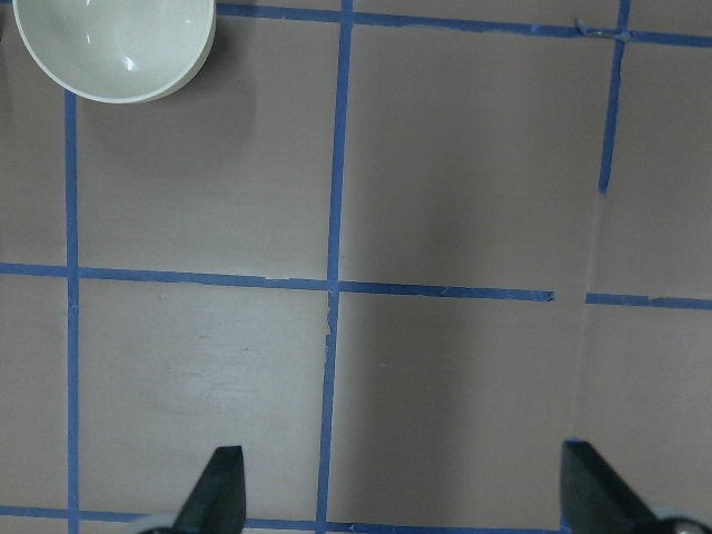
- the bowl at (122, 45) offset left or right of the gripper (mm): 221 to the left
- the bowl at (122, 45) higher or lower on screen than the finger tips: higher
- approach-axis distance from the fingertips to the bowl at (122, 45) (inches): 12.4
